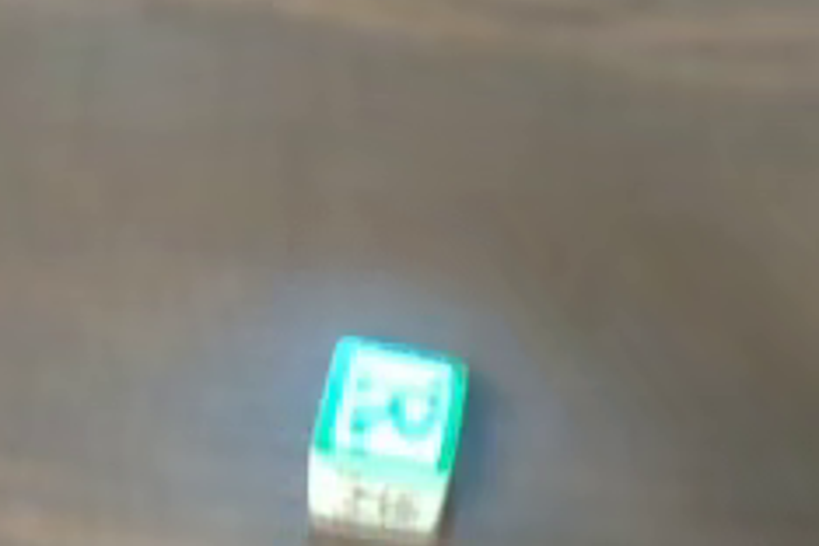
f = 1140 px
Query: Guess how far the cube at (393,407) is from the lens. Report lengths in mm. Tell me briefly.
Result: Relative to the camera, the cube at (393,407) sits at a depth of 247 millimeters.
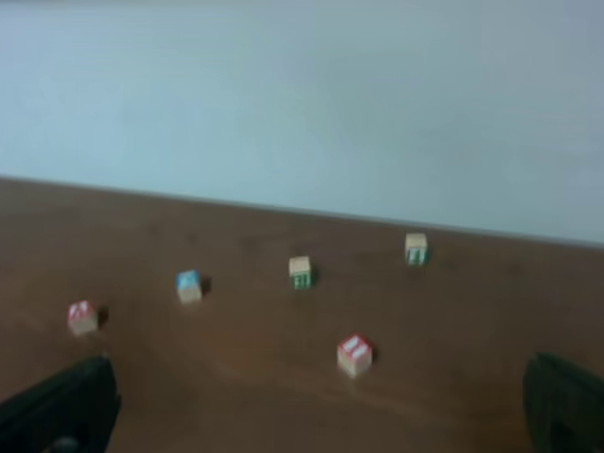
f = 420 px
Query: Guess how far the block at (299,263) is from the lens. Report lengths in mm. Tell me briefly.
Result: Relative to the camera, the block at (299,263) sits at a depth of 618 millimeters.
